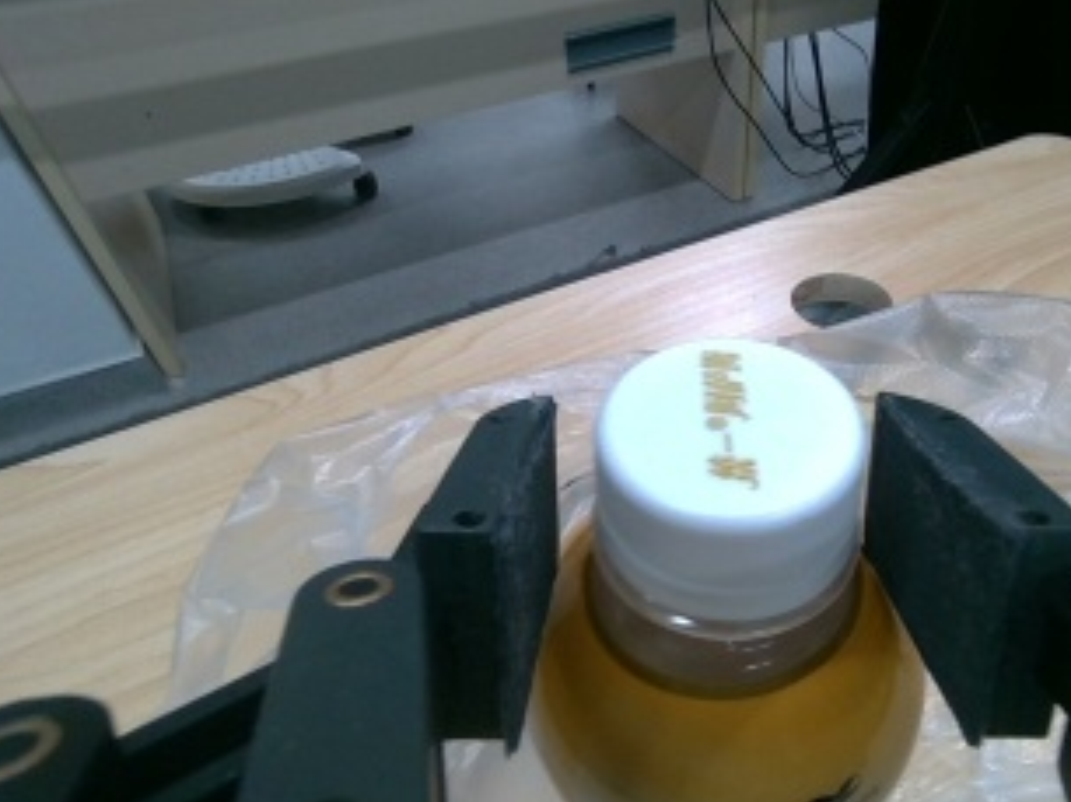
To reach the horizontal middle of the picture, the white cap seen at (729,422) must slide left.
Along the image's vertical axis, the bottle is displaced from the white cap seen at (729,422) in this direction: down.
